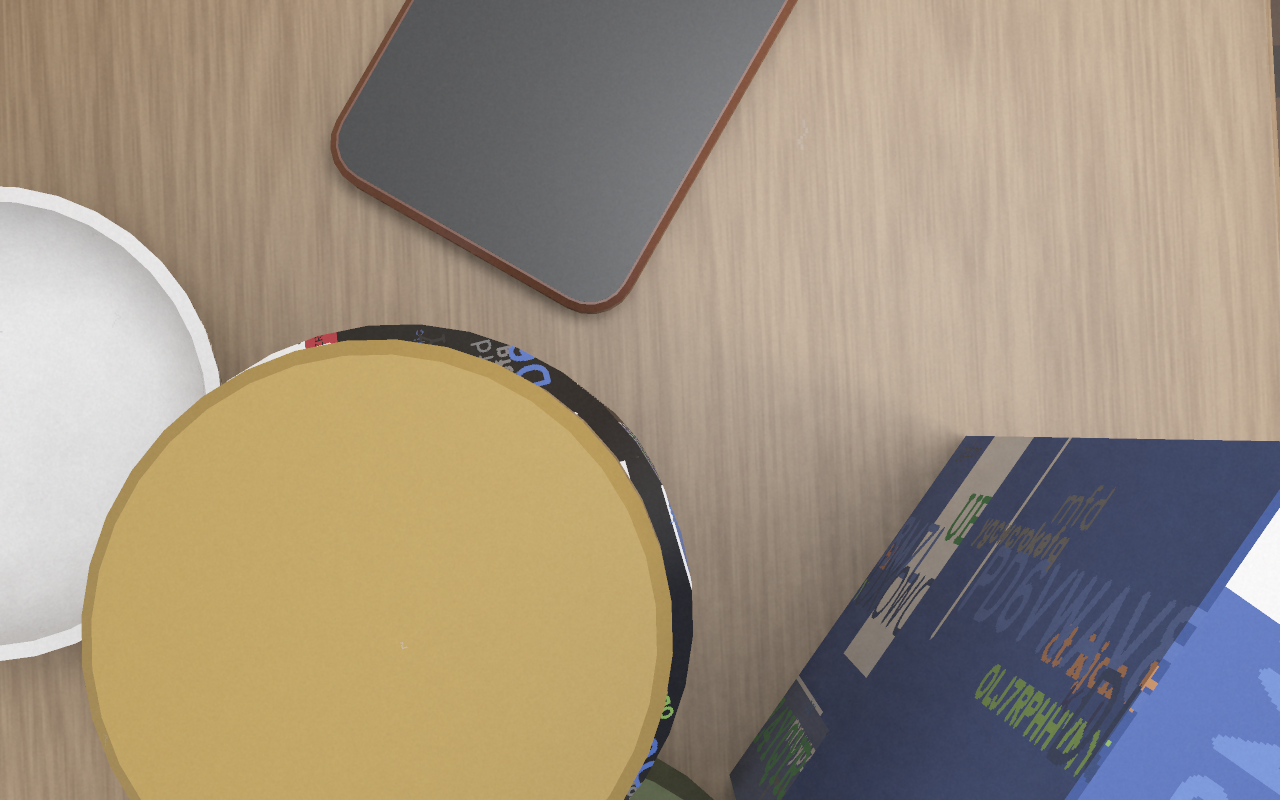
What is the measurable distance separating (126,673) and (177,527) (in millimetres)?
19

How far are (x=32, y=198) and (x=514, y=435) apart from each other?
15.6 cm

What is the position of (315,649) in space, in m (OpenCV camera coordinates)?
(-0.040, 0.031, 0.181)

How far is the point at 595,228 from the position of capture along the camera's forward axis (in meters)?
0.311

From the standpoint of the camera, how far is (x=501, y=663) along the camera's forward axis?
7.14 inches

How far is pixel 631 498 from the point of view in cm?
18.3

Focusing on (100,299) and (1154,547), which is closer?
(1154,547)

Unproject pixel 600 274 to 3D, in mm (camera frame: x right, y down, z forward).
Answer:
(-8, -27, 311)

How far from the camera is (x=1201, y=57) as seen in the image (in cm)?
32.0

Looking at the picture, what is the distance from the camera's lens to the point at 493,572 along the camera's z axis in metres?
0.182

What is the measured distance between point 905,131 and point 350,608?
0.187 metres

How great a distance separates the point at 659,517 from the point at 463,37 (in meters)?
0.151

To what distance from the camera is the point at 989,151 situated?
319 millimetres

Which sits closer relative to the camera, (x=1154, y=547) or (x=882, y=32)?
(x=1154, y=547)

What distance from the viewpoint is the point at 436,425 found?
18.2cm

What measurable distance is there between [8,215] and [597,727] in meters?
0.185

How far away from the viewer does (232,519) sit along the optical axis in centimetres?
18.2

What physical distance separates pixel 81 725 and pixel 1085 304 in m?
0.236

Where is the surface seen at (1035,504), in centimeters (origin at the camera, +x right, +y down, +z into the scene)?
(6.3, 1.7, 23.4)

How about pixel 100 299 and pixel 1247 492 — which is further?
pixel 100 299

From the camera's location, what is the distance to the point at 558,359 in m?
0.318
